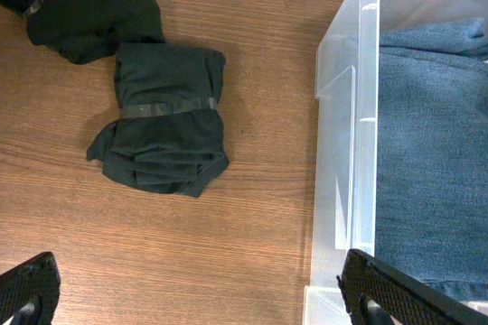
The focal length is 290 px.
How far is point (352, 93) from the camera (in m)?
0.204
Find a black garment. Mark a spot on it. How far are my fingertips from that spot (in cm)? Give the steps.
Where the fingertips would meet: at (200, 267), depth: about 9.5 cm
Black garment: at (159, 149), depth: about 28.8 cm
Forward = object depth - fingertip depth = 28.8 - 9.5 = 19.3 cm
Right of the fingertips: about -4.2 cm
Down from the fingertips: about -4.7 cm
Total distance = sqrt(forward^2 + right^2 + down^2) = sqrt(19.3^2 + (-4.2)^2 + (-4.7)^2) = 20.3 cm
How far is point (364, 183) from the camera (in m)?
0.189
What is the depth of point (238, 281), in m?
0.311
